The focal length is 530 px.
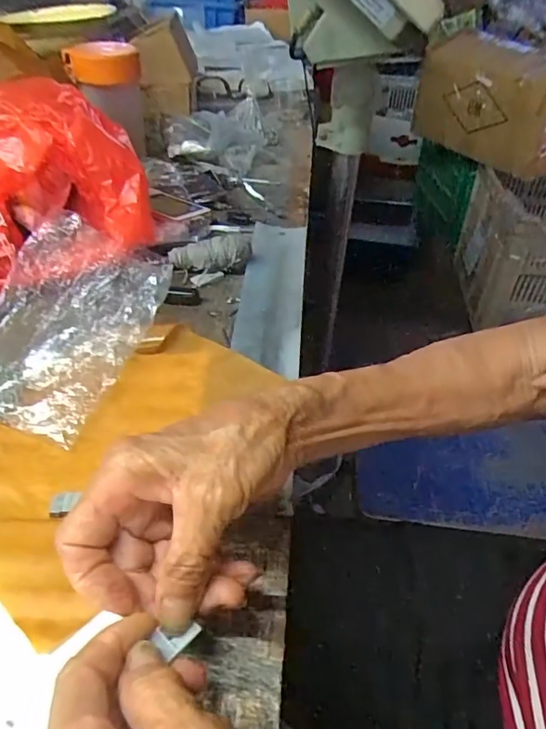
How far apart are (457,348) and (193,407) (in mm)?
170

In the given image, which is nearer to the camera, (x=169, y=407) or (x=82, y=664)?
(x=82, y=664)

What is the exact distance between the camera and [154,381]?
37.3 centimetres

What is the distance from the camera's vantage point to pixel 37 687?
223 mm

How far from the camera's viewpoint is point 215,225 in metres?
0.55

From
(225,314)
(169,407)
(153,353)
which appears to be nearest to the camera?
(169,407)

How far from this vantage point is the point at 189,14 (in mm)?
1640

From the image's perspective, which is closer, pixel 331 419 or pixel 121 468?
pixel 121 468

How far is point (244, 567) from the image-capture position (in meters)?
0.23

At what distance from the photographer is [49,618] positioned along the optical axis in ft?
0.79

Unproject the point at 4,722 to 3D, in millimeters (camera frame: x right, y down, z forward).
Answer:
(-110, 145, 215)

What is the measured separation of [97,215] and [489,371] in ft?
1.25

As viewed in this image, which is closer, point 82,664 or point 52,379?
point 82,664

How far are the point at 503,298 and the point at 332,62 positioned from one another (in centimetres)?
100.1

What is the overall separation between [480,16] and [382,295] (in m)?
1.34

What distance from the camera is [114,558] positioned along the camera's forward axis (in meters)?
0.23

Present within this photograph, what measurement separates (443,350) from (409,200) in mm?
1729

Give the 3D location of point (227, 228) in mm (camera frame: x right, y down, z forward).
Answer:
(-48, -143, 556)

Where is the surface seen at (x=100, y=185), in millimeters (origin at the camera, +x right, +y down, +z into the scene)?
(-147, -152, 451)

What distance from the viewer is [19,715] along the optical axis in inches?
8.54

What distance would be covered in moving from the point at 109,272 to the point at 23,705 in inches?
10.42

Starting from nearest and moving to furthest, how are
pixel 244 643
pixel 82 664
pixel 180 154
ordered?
pixel 82 664 < pixel 244 643 < pixel 180 154

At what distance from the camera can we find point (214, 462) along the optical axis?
0.21m
